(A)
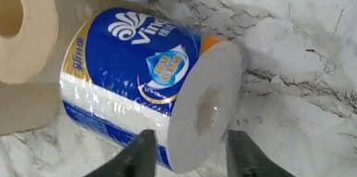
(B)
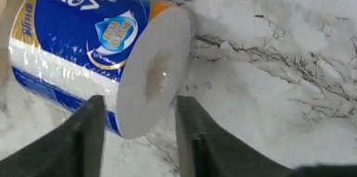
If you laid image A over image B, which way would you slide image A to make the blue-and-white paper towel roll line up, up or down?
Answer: up
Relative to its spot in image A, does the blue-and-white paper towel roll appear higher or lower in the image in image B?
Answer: higher
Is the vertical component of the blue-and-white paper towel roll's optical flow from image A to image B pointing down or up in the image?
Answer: up
